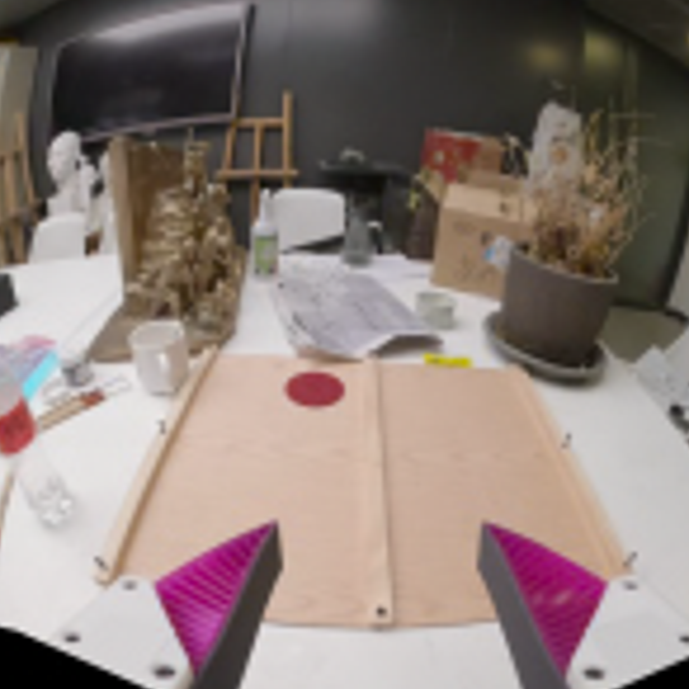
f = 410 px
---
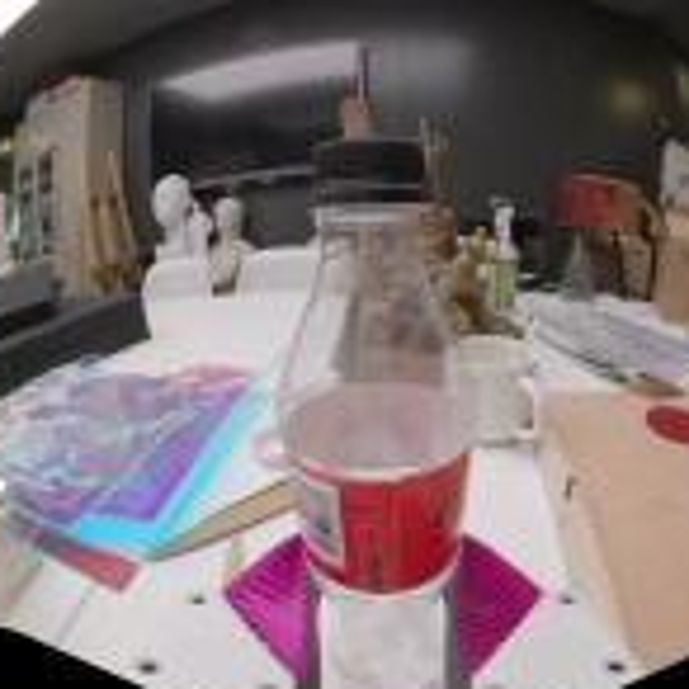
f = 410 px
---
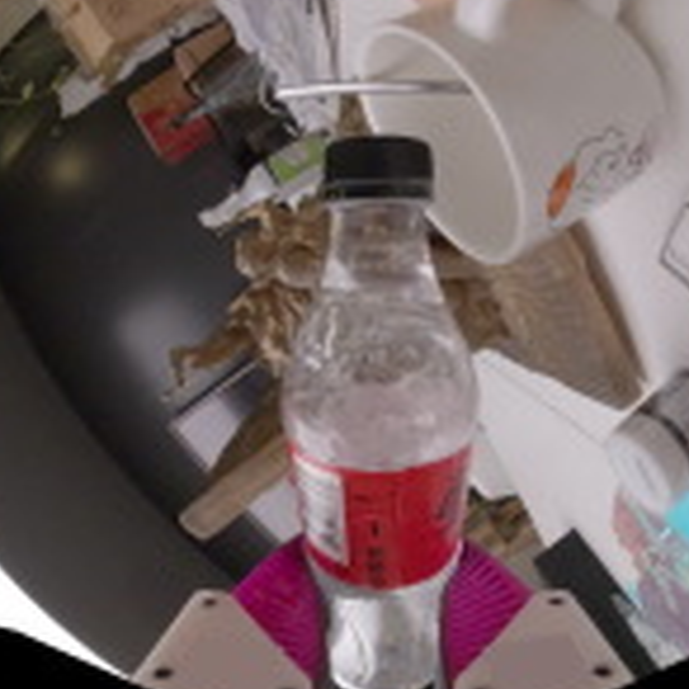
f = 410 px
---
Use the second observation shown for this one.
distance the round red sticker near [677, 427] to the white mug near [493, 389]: 25.7 cm.
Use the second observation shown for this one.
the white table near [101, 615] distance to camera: 19.9 cm.
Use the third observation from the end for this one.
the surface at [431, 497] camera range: 44.5 cm.
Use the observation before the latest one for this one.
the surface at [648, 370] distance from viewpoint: 49.3 cm.
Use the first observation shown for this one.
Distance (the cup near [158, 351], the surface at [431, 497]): 41.5 cm.
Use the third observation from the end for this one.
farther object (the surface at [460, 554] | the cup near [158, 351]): The cup near [158, 351].
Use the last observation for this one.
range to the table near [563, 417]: 39.6 cm.
